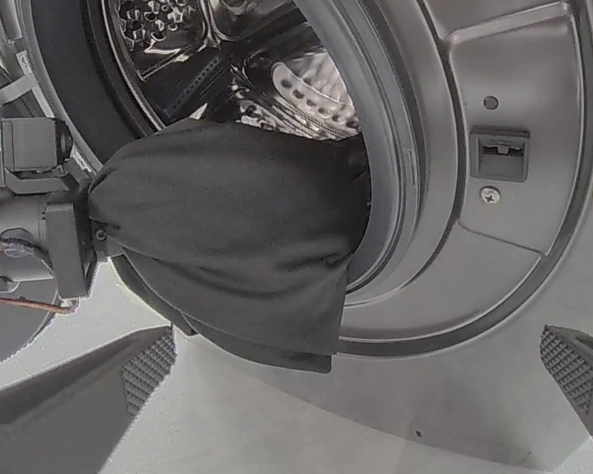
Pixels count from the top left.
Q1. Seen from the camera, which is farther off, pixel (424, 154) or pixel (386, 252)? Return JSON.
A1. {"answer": "pixel (386, 252)"}

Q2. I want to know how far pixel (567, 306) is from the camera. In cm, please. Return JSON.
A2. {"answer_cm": 16.1}

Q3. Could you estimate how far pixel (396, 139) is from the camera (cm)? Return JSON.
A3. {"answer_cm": 14.5}

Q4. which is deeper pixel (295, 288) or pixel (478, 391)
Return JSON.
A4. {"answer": "pixel (478, 391)"}

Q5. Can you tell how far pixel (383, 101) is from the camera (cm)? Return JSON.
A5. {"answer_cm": 13.4}

